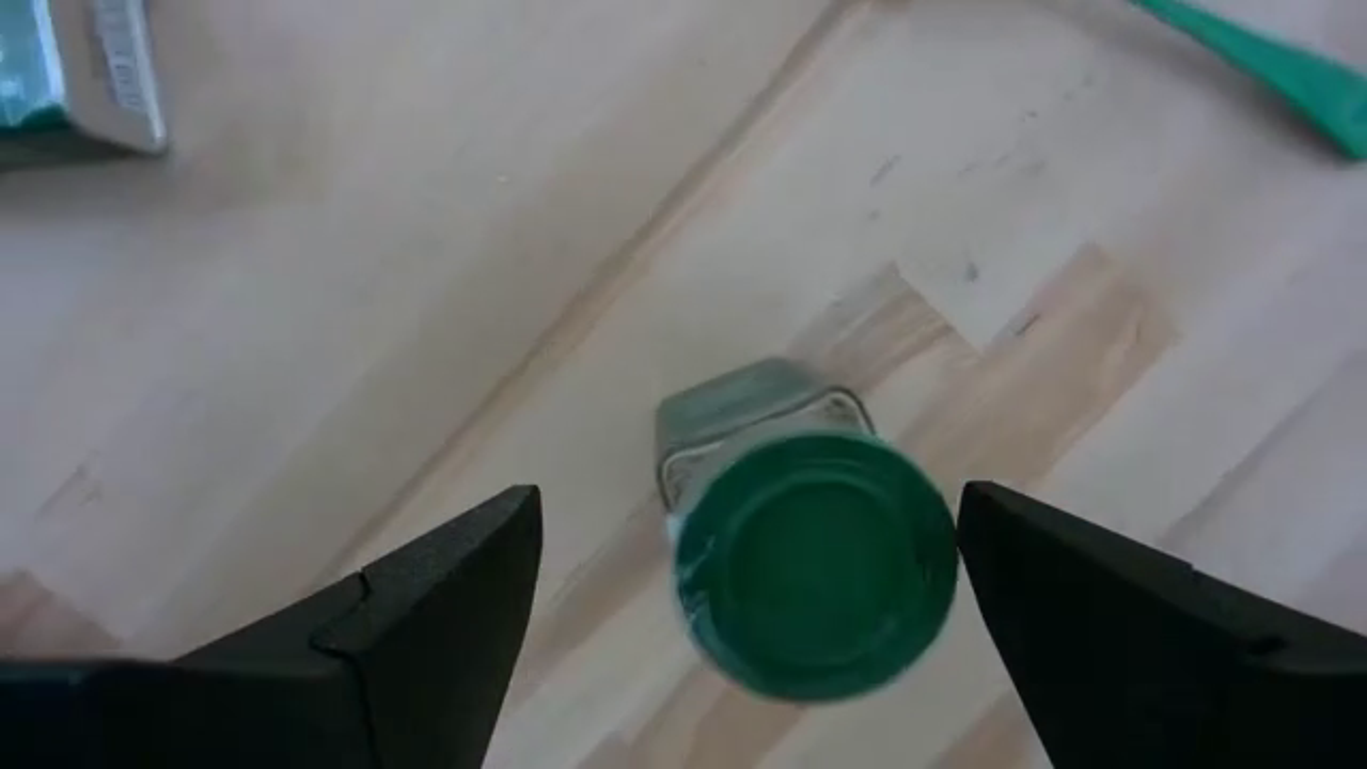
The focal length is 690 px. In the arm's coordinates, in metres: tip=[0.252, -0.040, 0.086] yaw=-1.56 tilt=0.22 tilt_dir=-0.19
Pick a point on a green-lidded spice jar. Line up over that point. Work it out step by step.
Green-lidded spice jar: pixel (808, 560)
Where the gripper would land: (753, 511)
Error right in the image ≈ 0.007 m
Error up in the image ≈ -0.005 m
Image right, in the arm's axes = (cos(yaw), sin(yaw)) = (cos(-1.56), sin(-1.56)) = (0.011, -1.000)
Image up, in the arm's axes = (-sin(yaw), cos(yaw)) = (1.000, 0.011)
Move = error right × image right + error up × image up = 0.007 × (0.011, -1.000) + (-0.005) × (1.000, 0.011) = (-0.005, -0.007) m
New position = tip + move = (0.252, -0.040) + (-0.005, -0.007) = (0.247, -0.047) m
Distance to move = √((-0.005)² + (-0.007)²) = 0.009 m
Already lined up (within 0.02 m)? 0.009 < 0.02, so yes
